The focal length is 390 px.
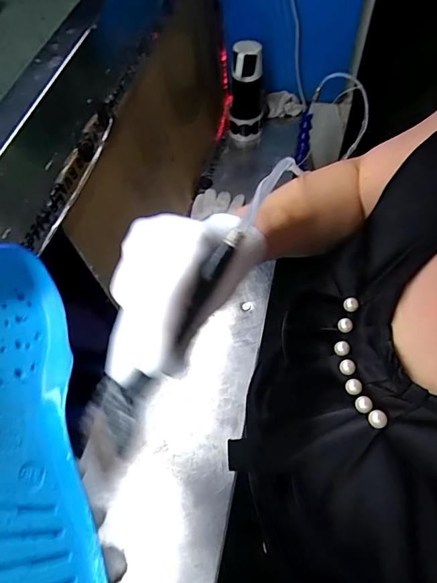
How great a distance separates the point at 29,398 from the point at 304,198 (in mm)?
265

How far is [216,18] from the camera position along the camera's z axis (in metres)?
0.890

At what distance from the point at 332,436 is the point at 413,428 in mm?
55

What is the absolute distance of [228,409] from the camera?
24.77 inches

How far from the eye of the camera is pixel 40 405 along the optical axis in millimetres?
241

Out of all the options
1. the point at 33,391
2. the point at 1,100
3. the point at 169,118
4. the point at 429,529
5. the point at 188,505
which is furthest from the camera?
the point at 169,118

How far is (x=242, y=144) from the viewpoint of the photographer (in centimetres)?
96.8

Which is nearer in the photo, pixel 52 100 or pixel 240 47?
pixel 52 100

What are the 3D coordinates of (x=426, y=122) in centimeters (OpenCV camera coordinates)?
(17.1, -13.9, 32.3)

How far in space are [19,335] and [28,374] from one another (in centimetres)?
3.0

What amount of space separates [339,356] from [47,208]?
331mm

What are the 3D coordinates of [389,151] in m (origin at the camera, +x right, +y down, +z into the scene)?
(0.155, -0.127, 0.355)

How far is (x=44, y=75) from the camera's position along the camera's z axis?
40.1 cm

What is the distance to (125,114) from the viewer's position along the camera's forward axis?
0.543 m

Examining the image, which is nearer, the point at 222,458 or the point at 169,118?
the point at 222,458

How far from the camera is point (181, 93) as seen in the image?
0.764 meters

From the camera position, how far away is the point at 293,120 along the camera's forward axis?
1006 mm

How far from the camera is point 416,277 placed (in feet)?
0.809

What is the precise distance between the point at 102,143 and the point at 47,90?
10.4cm

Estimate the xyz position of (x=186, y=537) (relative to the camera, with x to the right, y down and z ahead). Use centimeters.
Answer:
(-4.4, 33.9, 54.0)

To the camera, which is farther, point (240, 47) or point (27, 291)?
point (240, 47)

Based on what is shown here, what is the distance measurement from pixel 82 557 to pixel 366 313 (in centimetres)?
21.9

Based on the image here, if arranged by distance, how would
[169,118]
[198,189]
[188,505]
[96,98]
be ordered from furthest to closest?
[198,189], [169,118], [188,505], [96,98]
